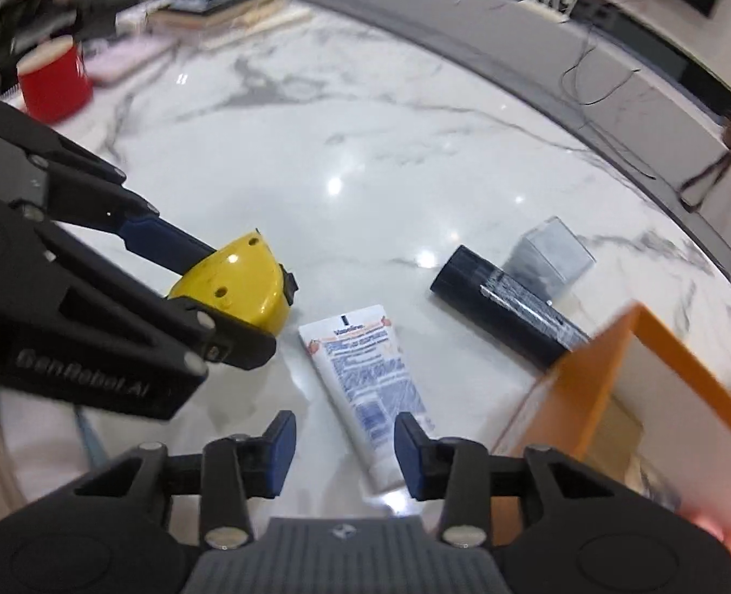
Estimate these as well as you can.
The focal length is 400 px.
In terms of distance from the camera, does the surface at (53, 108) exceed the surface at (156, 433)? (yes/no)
Yes

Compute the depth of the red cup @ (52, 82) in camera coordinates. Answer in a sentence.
The red cup @ (52, 82) has a depth from the camera of 321 mm.

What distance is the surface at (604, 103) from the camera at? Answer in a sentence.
The camera sees the surface at (604, 103) at a depth of 1258 mm.

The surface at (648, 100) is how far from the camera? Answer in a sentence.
The depth at the surface at (648, 100) is 1108 mm.

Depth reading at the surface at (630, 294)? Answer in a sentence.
The camera's distance to the surface at (630, 294) comes out to 319 mm.

